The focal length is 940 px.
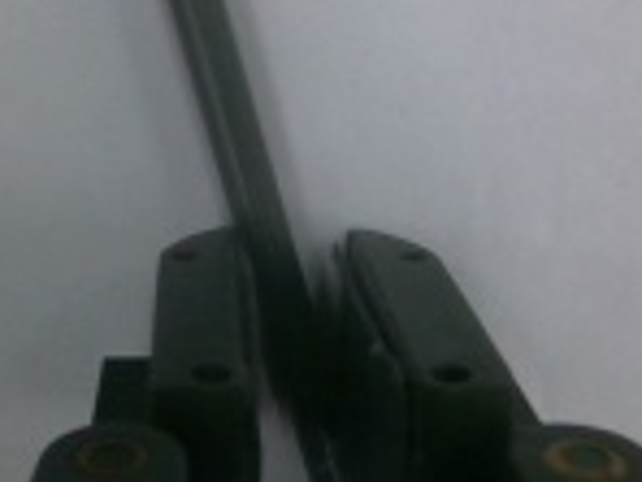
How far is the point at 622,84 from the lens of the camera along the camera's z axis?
10.7cm

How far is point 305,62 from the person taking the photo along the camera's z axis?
0.342 feet

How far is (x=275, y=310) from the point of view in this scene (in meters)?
0.095

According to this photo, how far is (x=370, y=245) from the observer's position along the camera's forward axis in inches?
4.04

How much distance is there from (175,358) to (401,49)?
4.7 centimetres

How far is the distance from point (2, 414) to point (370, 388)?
5.3 cm

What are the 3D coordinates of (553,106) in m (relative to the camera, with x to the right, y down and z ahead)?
(0.025, -0.015, 0.107)

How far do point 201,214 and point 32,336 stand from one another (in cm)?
2.5

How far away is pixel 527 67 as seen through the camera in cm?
10.6

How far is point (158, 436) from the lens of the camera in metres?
0.068

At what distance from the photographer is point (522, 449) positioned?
0.071 m

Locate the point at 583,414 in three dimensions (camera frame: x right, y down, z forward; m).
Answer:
(0.030, 0.020, 0.115)

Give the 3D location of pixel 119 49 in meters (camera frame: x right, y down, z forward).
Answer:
(-0.023, -0.021, 0.103)

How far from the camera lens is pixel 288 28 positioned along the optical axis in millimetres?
104

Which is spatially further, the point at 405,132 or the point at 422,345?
the point at 405,132

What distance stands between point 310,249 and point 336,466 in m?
0.024

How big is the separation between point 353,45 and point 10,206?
0.140 feet

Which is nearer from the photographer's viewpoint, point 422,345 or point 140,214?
point 422,345

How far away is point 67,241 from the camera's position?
4.20 inches
